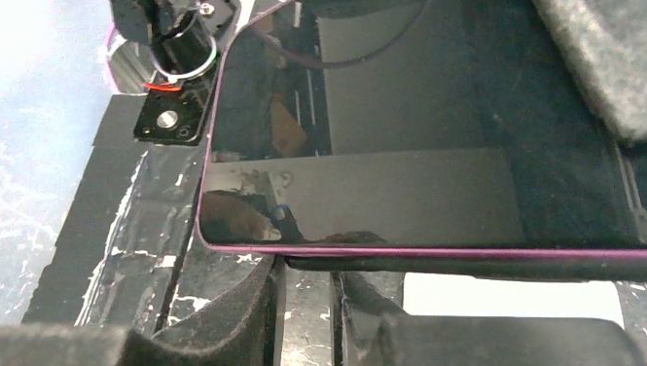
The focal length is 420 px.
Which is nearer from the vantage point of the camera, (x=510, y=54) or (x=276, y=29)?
(x=510, y=54)

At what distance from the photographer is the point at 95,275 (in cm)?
36.1

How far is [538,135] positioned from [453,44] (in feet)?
0.074

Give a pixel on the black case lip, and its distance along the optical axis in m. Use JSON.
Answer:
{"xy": [501, 265], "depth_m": 0.062}

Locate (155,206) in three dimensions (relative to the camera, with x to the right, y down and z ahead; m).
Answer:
(-0.154, 0.022, 0.386)

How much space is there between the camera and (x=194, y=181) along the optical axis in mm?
396

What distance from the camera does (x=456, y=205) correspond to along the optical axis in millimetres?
66

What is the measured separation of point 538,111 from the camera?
61mm

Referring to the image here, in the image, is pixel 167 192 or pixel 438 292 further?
pixel 167 192

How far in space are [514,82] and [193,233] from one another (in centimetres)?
34.2

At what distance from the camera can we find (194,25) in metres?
0.403

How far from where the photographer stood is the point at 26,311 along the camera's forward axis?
0.354m

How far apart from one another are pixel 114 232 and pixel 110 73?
19.4 centimetres

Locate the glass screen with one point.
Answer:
[405,143]

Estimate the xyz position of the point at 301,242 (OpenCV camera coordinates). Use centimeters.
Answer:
(-0.5, 1.3, 8.9)

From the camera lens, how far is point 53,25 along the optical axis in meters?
0.523

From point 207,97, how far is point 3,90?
25.2 centimetres

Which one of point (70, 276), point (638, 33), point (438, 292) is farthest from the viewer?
point (70, 276)

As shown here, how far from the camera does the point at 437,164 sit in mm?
70
